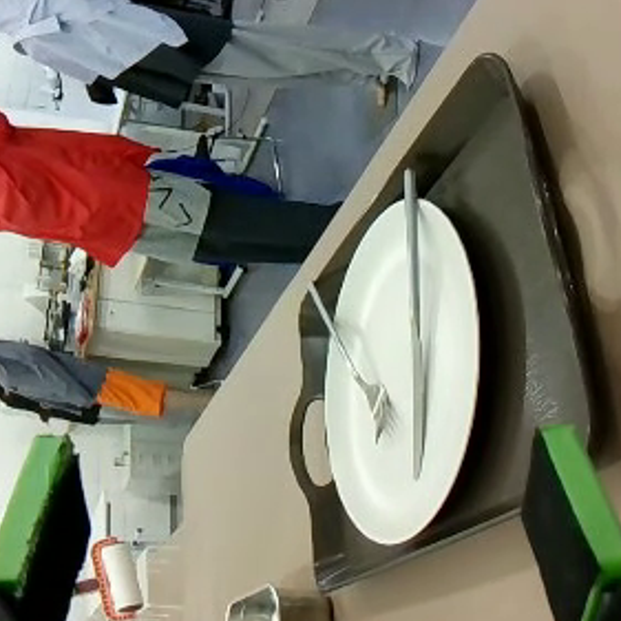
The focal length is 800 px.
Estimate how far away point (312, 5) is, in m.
3.886
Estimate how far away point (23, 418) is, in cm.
521.0
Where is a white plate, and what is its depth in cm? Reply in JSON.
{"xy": [390, 502], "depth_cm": 57.3}
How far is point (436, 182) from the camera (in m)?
0.607
